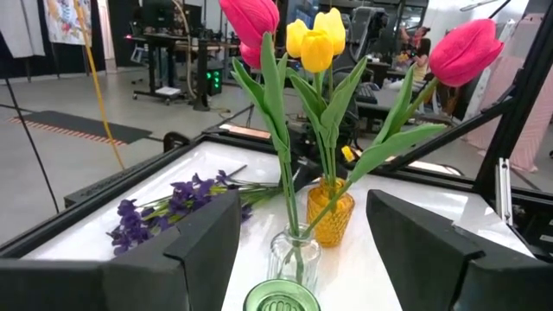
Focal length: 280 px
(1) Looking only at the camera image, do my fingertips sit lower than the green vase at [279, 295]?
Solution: No.
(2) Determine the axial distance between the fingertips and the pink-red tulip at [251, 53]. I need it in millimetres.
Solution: Roughly 129 mm.
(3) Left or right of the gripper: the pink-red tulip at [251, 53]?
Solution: Left, no doubt.
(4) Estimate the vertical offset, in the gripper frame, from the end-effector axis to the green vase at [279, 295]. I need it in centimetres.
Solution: The TCP, moving up or down in the tool frame to center on the green vase at [279, 295], needs to go 9.9 cm down.
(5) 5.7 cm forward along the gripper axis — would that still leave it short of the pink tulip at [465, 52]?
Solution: yes
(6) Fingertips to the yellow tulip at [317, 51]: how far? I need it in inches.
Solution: 8.2 in from the fingertips.
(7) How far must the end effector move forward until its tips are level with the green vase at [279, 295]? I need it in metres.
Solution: Something like 0.052 m.
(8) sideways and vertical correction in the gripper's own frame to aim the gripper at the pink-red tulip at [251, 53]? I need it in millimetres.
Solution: Move 32 mm to the left and 58 mm up.
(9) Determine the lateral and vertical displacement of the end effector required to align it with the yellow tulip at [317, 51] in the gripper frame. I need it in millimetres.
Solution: To center the yellow tulip at [317, 51] on the tool axis, the gripper moves 27 mm to the right and 61 mm up.
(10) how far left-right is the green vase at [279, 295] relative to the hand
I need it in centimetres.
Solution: From here, 1.0 cm to the left.
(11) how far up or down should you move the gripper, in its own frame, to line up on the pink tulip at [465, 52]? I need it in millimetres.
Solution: The up/down move of the end effector in its own frame that lines it up with the pink tulip at [465, 52] is 59 mm up.
